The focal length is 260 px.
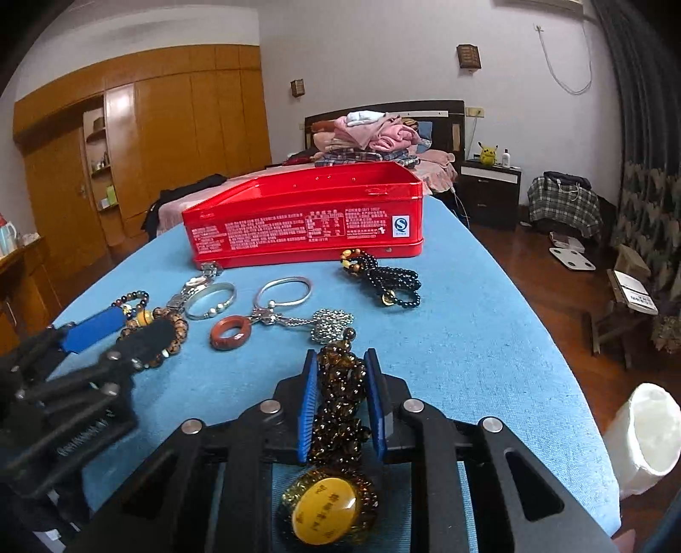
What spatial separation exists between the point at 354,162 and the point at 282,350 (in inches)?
56.05

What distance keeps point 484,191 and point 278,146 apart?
2.889 metres

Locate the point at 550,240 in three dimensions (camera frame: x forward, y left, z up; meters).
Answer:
(1.456, -1.567, 0.366)

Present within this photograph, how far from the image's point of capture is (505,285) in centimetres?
17.7

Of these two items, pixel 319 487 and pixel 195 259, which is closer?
pixel 319 487

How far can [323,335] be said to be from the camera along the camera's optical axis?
0.478 ft

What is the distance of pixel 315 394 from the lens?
97 mm

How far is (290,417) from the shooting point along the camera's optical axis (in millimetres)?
72

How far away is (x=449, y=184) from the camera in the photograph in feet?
5.738

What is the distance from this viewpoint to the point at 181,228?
1.512 feet

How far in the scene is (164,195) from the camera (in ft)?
4.695

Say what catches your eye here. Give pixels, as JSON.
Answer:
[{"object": "knobbly amber bead necklace", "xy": [340, 395]}]

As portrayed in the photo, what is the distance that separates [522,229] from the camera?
65.64 inches

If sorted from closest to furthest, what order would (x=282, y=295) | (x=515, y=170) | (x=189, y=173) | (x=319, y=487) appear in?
(x=319, y=487) → (x=282, y=295) → (x=515, y=170) → (x=189, y=173)

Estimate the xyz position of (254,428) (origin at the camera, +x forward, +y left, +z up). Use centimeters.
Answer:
(6.2, 2.4, -3.8)

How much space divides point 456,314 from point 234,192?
0.336 metres

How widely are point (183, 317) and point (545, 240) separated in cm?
213.6

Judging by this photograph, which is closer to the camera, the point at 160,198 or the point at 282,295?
the point at 282,295
